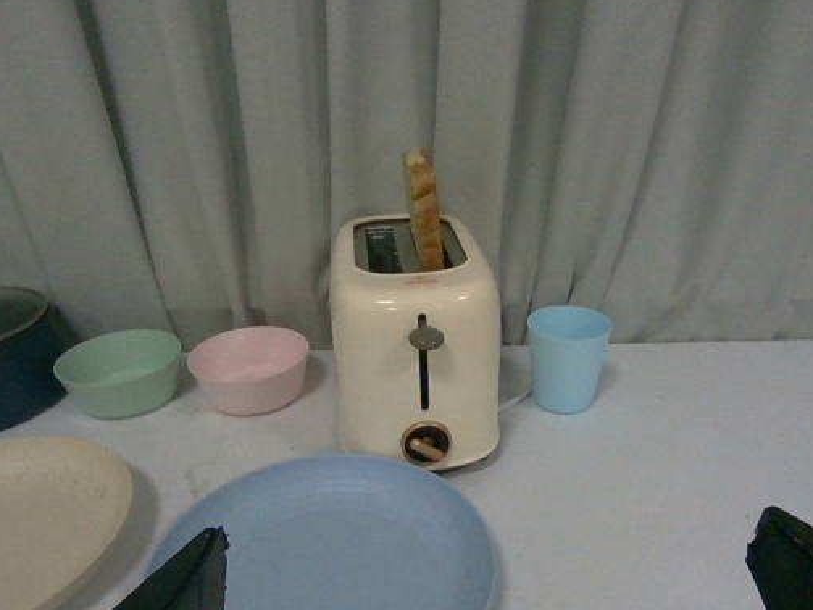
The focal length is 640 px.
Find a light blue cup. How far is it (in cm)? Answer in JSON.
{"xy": [558, 383], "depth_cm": 58.9}
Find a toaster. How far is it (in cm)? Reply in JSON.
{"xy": [415, 334], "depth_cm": 44.8}
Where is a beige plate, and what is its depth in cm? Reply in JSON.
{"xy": [7, 525], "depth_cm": 48.2}
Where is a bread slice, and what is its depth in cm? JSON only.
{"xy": [418, 173], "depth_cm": 49.9}
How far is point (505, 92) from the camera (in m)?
0.550
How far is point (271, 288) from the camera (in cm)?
66.2
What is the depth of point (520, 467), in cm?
54.1
